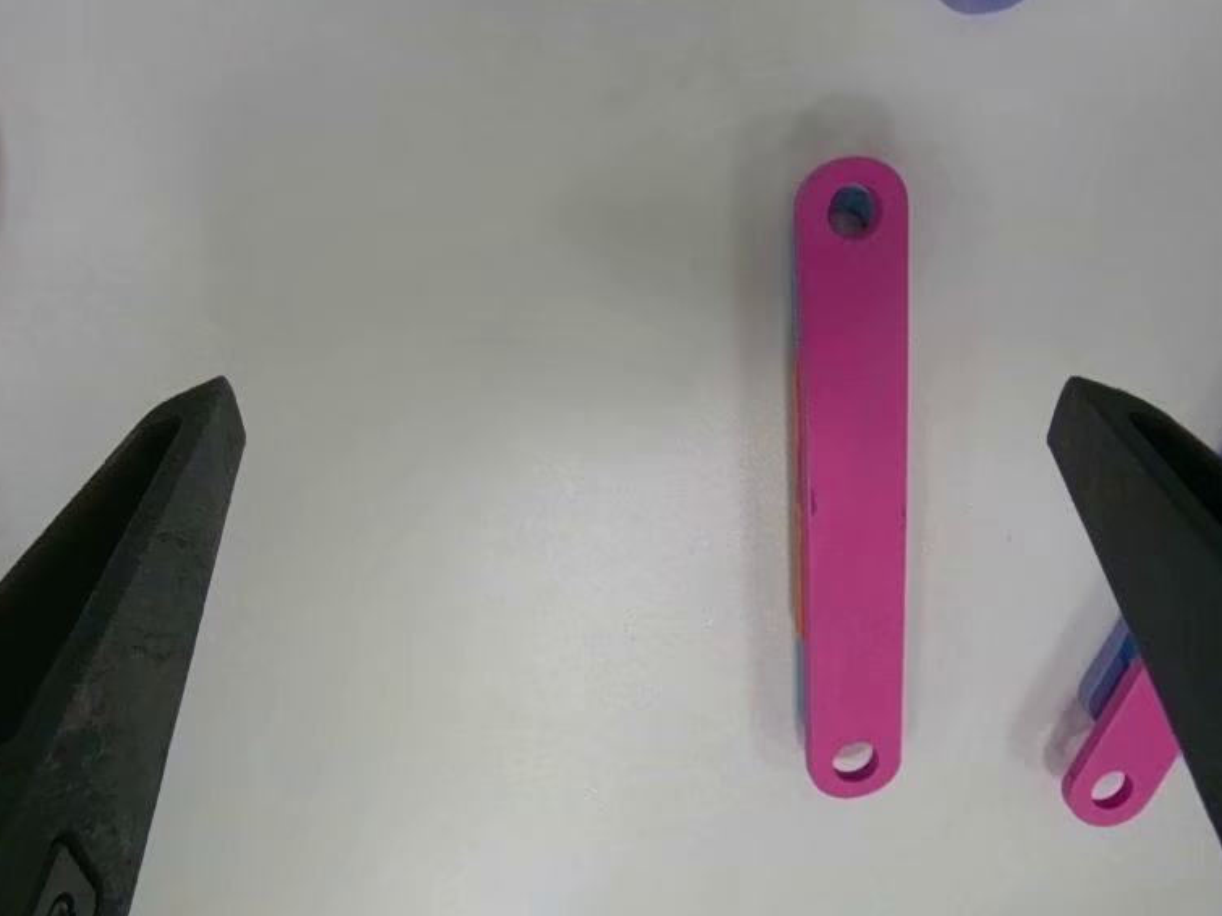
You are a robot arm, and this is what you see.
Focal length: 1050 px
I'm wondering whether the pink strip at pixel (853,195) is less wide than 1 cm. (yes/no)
no

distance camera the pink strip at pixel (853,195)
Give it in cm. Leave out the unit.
18.5

